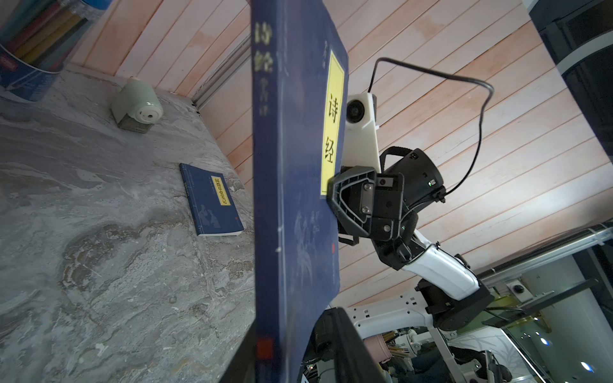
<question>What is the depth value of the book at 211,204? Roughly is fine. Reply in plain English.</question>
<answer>About 539mm from the camera.</answer>
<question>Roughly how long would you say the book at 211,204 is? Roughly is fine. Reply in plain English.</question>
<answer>I make the book at 211,204 about 179mm.</answer>
